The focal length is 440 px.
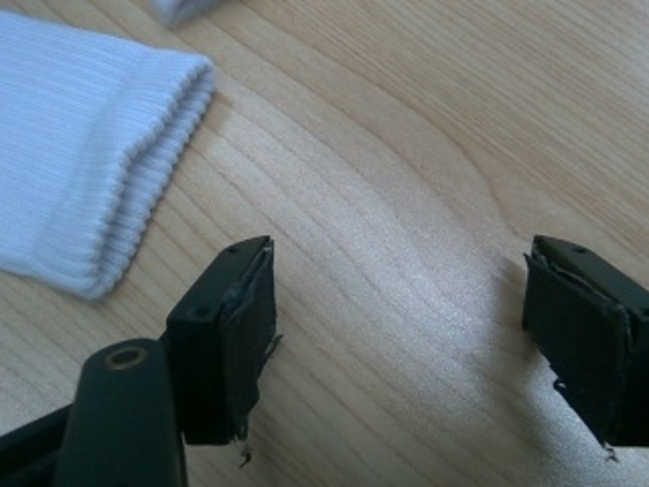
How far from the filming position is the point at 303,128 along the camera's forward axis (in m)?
0.13

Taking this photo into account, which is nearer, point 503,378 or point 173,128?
point 503,378

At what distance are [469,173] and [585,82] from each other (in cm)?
4.7

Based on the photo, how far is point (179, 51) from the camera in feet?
0.42

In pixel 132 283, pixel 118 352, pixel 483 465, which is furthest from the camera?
pixel 132 283

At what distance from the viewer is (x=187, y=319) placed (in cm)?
6.6

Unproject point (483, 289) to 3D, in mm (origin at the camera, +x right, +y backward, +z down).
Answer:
(40, -109, 12)

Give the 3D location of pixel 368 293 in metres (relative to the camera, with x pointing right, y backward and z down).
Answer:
(0.011, -0.111, 0.013)

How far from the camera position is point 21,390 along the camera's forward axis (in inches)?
4.43

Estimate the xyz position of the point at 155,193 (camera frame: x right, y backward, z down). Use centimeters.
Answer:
(-4.5, -12.3, -1.3)

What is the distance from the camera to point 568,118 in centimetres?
12.0

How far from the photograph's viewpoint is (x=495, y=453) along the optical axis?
9.7 cm

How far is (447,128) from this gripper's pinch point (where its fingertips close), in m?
0.04

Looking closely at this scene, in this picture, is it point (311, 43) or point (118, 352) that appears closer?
point (118, 352)

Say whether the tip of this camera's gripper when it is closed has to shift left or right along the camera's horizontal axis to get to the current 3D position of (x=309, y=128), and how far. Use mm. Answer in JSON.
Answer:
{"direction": "left", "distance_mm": 23}

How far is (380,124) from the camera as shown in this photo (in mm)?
125

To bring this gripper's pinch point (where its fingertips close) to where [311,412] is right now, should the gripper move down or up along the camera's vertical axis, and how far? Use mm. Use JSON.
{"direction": "down", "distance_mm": 33}

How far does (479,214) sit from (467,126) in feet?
0.09

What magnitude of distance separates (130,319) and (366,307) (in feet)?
0.19

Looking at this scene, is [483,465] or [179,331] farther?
[483,465]

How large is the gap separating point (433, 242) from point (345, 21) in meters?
0.08

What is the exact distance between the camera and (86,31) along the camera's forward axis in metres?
0.14

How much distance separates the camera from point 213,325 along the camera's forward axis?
0.07m

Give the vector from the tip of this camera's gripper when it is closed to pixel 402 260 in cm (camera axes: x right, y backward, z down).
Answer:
(0.2, -0.1, -0.2)

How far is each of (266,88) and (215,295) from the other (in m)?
0.08

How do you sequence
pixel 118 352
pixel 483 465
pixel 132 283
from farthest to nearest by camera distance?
1. pixel 132 283
2. pixel 483 465
3. pixel 118 352

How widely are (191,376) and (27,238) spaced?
78mm
